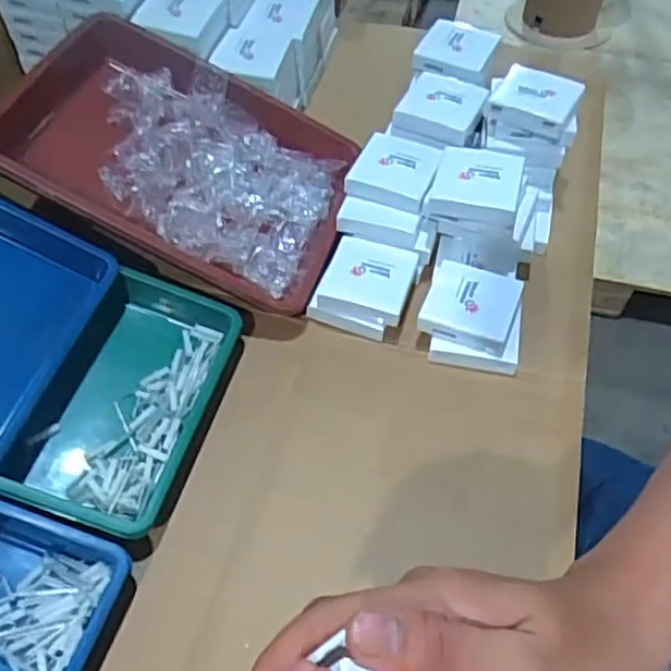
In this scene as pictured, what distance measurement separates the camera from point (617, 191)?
1.76 metres

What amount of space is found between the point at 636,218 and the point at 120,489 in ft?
5.10

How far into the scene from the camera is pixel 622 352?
1539mm

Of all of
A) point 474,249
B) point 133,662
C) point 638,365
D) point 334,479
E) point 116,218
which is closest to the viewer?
point 133,662

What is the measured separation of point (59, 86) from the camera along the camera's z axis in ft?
2.36

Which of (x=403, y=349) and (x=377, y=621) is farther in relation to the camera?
(x=403, y=349)

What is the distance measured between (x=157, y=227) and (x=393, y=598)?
513 mm

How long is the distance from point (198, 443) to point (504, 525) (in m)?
0.28

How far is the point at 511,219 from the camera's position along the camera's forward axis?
0.66 metres

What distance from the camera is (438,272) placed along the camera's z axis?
0.69 meters

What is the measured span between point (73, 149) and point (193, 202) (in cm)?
13.7

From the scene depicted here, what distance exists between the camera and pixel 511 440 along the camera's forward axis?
61.2cm

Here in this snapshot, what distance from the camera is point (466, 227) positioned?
68.6 cm

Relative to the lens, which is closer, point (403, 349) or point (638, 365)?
point (403, 349)

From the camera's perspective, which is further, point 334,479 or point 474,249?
point 474,249

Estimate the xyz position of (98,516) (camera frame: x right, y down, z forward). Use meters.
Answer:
(-0.189, 0.144, 0.530)

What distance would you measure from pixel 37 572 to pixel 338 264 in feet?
1.29

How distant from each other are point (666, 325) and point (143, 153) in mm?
1338

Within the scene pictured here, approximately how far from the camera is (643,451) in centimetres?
143.2

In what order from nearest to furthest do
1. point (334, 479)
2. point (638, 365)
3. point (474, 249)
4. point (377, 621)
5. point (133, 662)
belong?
point (377, 621) → point (133, 662) → point (334, 479) → point (474, 249) → point (638, 365)

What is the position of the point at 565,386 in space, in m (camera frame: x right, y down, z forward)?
(0.223, 0.049, 0.646)

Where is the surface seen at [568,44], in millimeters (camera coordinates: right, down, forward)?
(776, -972, 2221)

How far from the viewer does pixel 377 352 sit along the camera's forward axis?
2.216 ft
